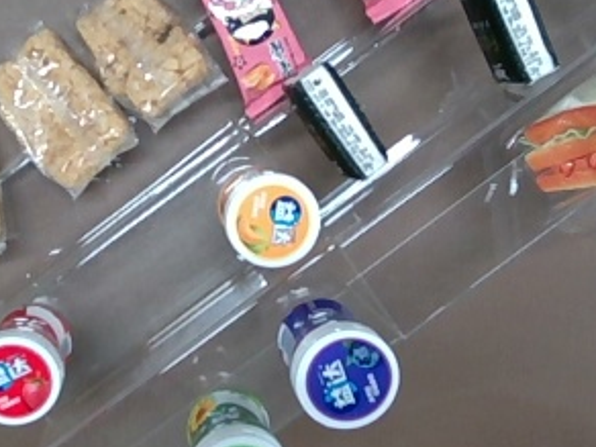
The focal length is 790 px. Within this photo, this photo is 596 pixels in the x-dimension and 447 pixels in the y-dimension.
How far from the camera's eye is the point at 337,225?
63.5 centimetres

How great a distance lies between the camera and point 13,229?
593 millimetres

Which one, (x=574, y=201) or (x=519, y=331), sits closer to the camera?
(x=574, y=201)

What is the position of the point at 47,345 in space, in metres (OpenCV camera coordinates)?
(-0.146, 0.072, 0.447)

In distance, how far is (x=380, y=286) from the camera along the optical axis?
64.5 centimetres

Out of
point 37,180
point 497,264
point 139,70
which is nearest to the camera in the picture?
point 139,70

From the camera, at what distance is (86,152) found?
54.8 centimetres

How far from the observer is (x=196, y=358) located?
482 millimetres

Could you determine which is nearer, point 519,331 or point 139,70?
point 139,70

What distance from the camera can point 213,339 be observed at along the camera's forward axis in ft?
1.580

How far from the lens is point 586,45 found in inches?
24.73

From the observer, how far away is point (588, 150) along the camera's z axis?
453 millimetres

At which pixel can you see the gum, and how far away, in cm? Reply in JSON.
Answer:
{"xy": [337, 121], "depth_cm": 47.9}

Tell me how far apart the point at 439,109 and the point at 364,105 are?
0.060 metres

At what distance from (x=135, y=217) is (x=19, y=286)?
0.107 m

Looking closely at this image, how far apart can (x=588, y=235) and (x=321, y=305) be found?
297 millimetres

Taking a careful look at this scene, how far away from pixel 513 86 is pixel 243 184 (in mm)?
197

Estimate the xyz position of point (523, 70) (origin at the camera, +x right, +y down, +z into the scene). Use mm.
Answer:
(136, -93, 497)
